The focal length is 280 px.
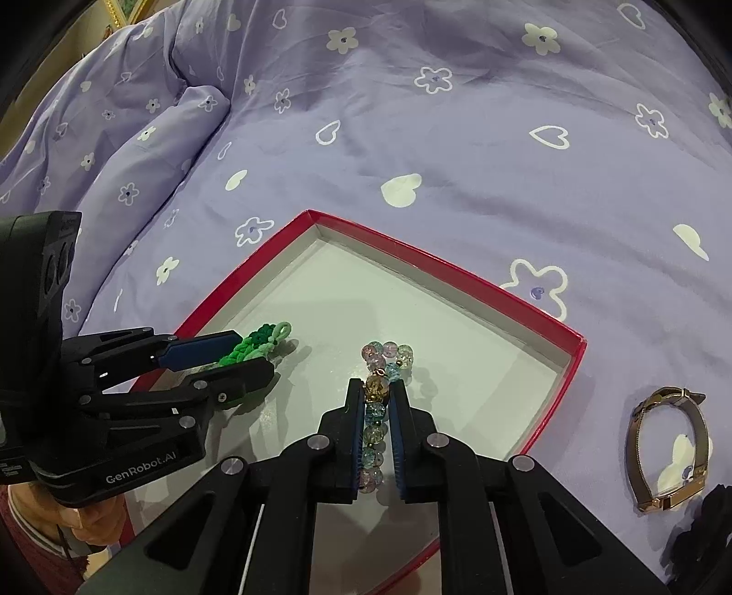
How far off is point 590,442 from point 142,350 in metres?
0.24

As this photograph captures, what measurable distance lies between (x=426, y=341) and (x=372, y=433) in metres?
0.06

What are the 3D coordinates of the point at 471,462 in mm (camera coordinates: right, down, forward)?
(27, 41, 66)

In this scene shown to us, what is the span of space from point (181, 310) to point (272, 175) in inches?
7.16

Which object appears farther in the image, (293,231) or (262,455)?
(293,231)

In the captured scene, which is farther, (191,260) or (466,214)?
(191,260)

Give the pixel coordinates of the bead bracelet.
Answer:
(389, 357)

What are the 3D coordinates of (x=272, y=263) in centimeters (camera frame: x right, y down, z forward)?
(-7.9, -3.9, 21.0)

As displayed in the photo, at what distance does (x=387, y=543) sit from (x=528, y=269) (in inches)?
6.24

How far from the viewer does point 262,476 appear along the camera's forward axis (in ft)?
0.21

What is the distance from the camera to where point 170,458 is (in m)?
0.07

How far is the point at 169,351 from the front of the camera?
0.13 m

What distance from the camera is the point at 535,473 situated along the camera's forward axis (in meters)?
0.06

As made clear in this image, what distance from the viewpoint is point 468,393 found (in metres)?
0.12

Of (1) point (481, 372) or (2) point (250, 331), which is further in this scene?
(2) point (250, 331)

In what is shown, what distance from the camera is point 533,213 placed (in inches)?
6.10

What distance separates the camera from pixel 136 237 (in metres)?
0.39

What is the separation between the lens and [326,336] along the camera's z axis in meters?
0.17
